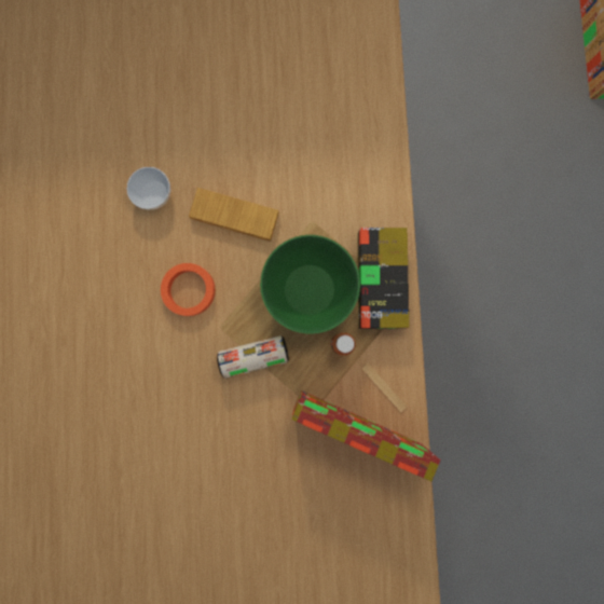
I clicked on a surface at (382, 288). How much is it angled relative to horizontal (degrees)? 0
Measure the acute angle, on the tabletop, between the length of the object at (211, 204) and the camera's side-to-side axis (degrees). 16
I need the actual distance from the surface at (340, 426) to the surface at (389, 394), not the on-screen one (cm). 18
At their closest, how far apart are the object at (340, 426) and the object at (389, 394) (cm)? 4
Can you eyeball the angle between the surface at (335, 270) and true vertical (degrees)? 34
